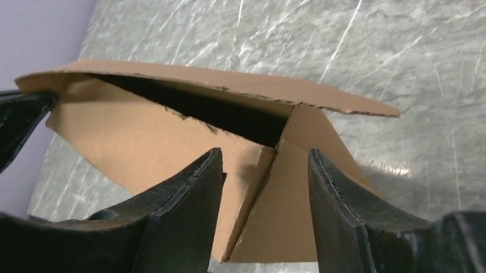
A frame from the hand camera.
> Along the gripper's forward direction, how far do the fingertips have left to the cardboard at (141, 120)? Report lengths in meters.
0.061 metres
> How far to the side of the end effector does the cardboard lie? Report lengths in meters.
0.088 metres left
